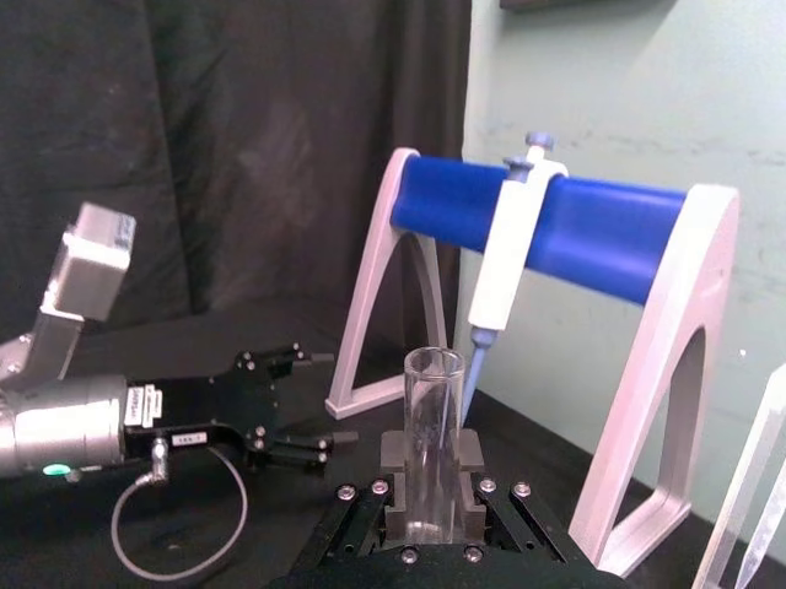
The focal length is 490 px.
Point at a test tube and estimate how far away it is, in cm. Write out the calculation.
Location: (432, 368)
Endpoints: (405, 445), (457, 445)
Apparent span = 457 − 405 = 52 px
Real span ≈ 1.5 cm
Depth = focal length × real span / apparent span = 490 × 1.5 / 52 = 14.1 cm
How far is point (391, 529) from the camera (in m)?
0.14
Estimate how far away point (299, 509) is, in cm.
39.7
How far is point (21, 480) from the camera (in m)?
0.41
